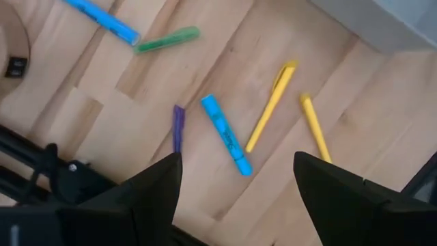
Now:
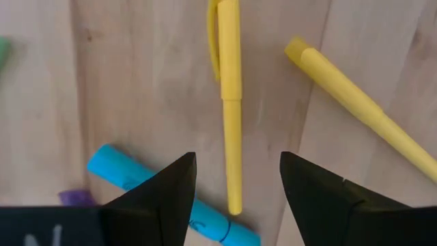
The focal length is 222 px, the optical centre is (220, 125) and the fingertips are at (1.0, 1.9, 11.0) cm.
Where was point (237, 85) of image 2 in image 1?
[278, 98]
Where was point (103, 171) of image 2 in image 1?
[208, 106]
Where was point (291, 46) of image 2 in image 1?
[303, 94]
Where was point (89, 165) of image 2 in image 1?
[204, 100]
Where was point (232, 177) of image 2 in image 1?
[256, 133]
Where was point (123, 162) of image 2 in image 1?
[217, 106]
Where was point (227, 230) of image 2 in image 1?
[241, 156]
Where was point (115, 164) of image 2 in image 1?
[215, 105]
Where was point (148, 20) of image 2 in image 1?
[257, 57]
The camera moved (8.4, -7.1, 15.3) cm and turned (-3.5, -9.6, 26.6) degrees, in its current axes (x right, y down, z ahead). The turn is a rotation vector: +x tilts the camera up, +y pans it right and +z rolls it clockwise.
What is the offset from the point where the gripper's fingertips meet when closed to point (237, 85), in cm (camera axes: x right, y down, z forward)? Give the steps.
Same point in image 1: (278, 98)
Lens distortion: small
Without the rotation = (278, 98) rotated by (3.5, 9.6, -26.6) degrees = (296, 49)
Shift in x = 296 - 237 = 59 px
Pixels from centre = 296 - 220 = 76 px
Depth = (focal length * move right - pixels from centre * move ahead) / shift = (222 * 8.4 - 76 * 15.3) / 59 = (1864.8 - 1162.8) / 59 = 702 / 59 = 11.9 cm
Right of the camera = (x - centre x) * depth / focal length = (237 - 220) * 11.9 / 222 = 0.9 cm
Down from the camera = (y - centre y) * depth / focal length = (85 - 125) * 11.9 / 222 = -2.1 cm
From the fingertips = (right, down, depth) - fingertips = (0.9, -2.1, 11.9) - (1.0, 1.9, 11.0) = (-0.1, -4.0, 0.9) cm
Would closing now pinch that exact spot? no
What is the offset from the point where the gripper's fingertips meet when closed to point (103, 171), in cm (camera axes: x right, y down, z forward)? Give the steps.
Same point in image 1: (208, 106)
Lens distortion: small
Without the rotation = (208, 106) rotated by (3.5, 9.6, -26.6) degrees = (234, 92)
Shift in x = 234 - 103 = 131 px
Pixels from centre = 234 - 220 = 14 px
Depth = (focal length * move right - pixels from centre * move ahead) / shift = (222 * 8.4 - 14 * 15.3) / 131 = (1864.8 - 214.2) / 131 = 1650.6 / 131 = 12.6 cm
Right of the camera = (x - centre x) * depth / focal length = (103 - 220) * 12.6 / 222 = -6.6 cm
Down from the camera = (y - centre y) * depth / focal length = (171 - 125) * 12.6 / 222 = 2.6 cm
From the fingertips = (right, down, depth) - fingertips = (-6.6, 2.6, 12.6) - (1.0, 1.9, 11.0) = (-7.6, 0.7, 1.6) cm
Would closing now pinch that exact spot? no
